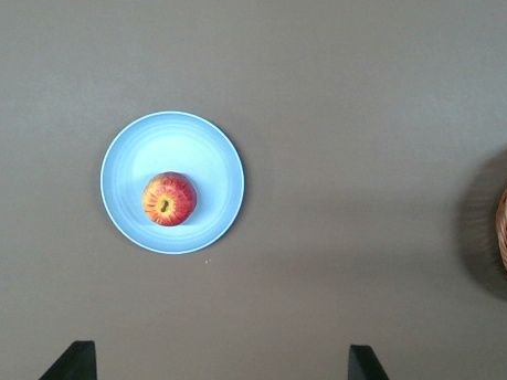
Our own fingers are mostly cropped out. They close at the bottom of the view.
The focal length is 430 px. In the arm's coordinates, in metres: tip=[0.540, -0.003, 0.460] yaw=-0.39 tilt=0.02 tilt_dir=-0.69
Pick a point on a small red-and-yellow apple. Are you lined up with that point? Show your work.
Small red-and-yellow apple: at (169, 198)
Where the gripper would land: (236, 220)
Error right in the image ≈ -0.086 m
Error up in the image ≈ 0.039 m
Image right, in the arm's axes = (cos(yaw), sin(yaw)) = (cos(-0.39), sin(-0.39)) = (0.925, -0.380)
Image up, in the arm's axes = (-sin(yaw), cos(yaw)) = (0.380, 0.925)
Move = error right × image right + error up × image up = -0.086 × (0.925, -0.380) + 0.039 × (0.380, 0.925) = (-0.065, 0.069) m
New position = tip + move = (0.540, -0.003) + (-0.065, 0.069) = (0.475, 0.066) m
Length of the move = √((-0.065)² + 0.069²) = 0.095 m
Lined up (within 0.02 m)? 0.095 ≥ 0.02, so no
